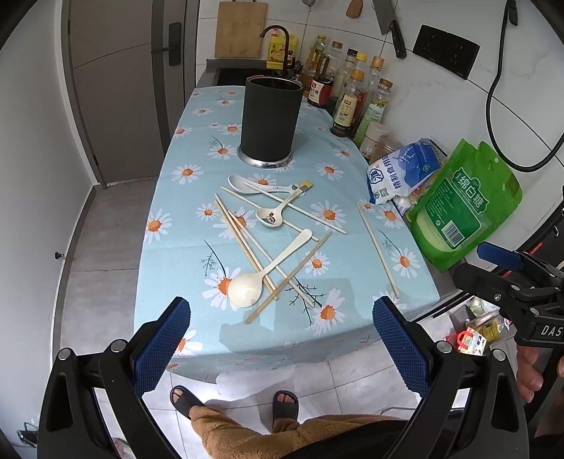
The distance of the black utensil holder at x=270, y=119 from the big white spoon at x=259, y=276 is about 0.27 m.
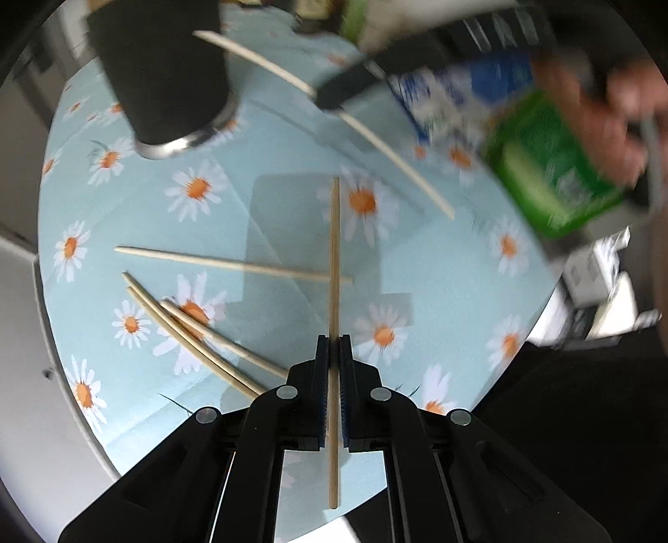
The distance of point x=518, y=125 from the bench at x=439, y=284 is about 0.19 m.
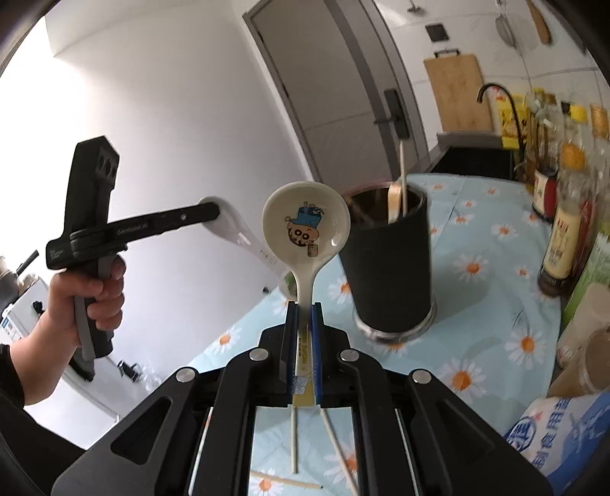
The distance of point x=298, y=442 from the black cup at x=389, y=267 is about 0.21 m.
